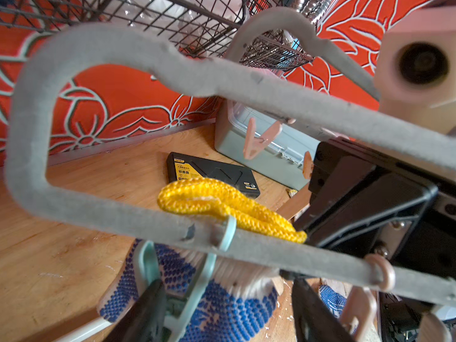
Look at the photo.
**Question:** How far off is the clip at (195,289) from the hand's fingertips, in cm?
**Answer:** 1.5 centimeters

